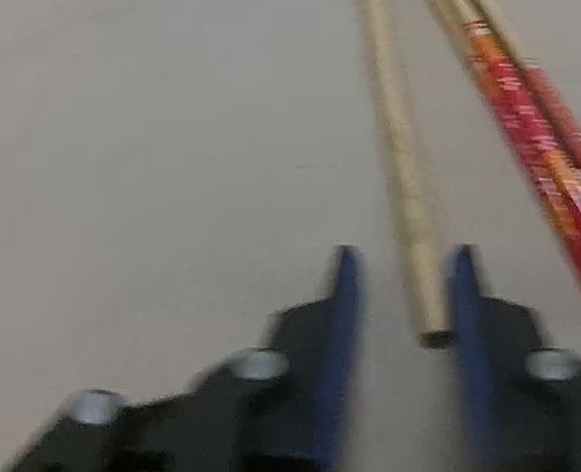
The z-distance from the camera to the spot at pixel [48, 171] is 6 in.
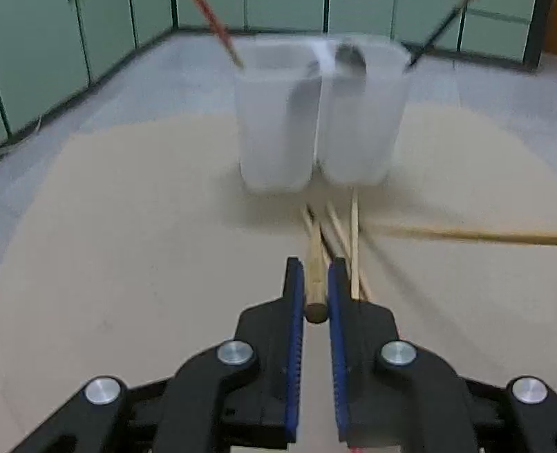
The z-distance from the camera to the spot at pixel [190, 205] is 15 in.
